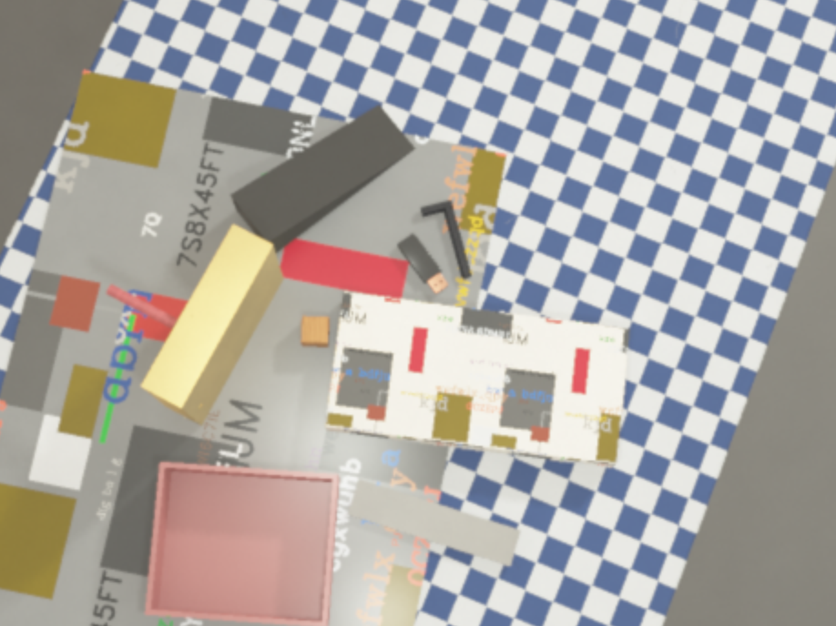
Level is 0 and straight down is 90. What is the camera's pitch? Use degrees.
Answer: about 79 degrees
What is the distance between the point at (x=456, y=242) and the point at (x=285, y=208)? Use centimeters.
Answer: about 14cm
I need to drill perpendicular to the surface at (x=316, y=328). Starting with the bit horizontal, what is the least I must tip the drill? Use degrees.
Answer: about 90 degrees
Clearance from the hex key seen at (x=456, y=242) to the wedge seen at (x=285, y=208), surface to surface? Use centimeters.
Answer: about 4cm
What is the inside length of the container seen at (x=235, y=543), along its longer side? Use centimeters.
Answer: about 13cm
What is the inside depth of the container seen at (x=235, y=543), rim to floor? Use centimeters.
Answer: about 4cm
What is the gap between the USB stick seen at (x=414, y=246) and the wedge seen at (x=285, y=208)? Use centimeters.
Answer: about 5cm
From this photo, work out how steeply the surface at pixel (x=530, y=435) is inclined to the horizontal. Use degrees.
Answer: about 0 degrees
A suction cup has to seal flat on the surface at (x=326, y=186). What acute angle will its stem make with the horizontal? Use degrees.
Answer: about 73 degrees
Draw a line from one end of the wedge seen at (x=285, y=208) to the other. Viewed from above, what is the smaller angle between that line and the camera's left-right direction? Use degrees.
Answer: about 38 degrees
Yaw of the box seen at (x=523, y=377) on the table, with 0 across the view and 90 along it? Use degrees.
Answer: about 7 degrees
